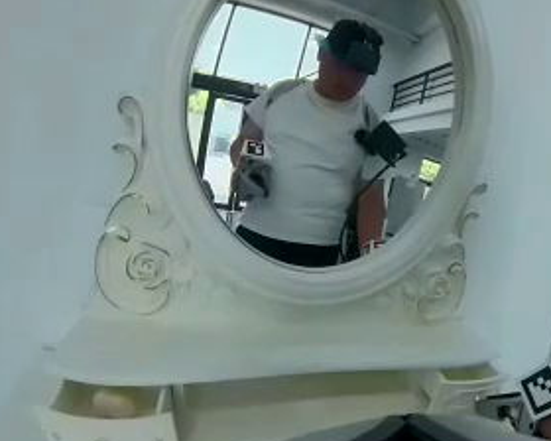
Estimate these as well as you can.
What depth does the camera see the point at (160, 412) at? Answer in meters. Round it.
The point at (160, 412) appears at a camera distance of 0.34 m.
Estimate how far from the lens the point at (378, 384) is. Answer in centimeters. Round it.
Relative to the camera, the point at (378, 384) sits at a depth of 50 cm.
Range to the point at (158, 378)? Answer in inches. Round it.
From the lens, the point at (158, 378) is about 14 in away.
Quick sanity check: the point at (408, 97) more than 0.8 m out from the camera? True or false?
False.
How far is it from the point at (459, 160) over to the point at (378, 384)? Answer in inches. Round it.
The point at (459, 160) and the point at (378, 384) are 19 in apart.
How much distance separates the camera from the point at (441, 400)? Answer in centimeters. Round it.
The z-distance from the camera to the point at (441, 400) is 41 cm.
